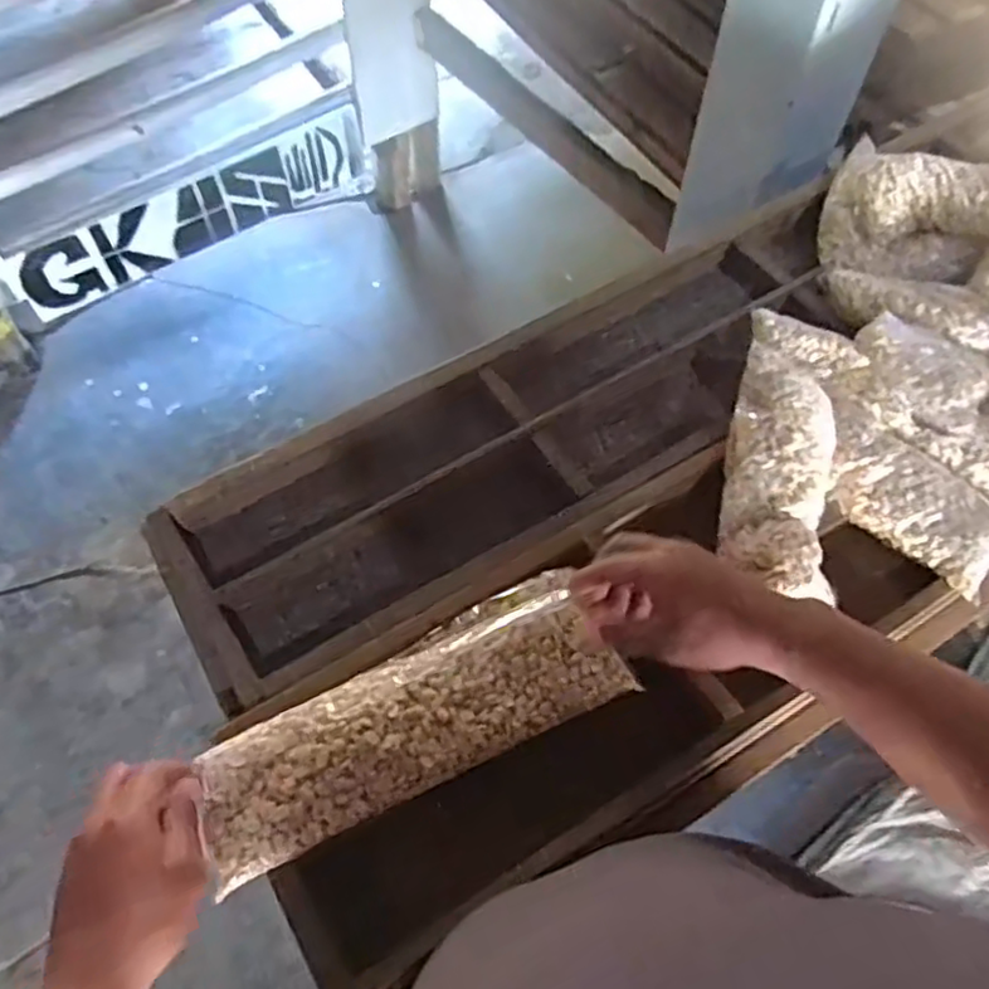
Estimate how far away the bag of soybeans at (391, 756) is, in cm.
54.4
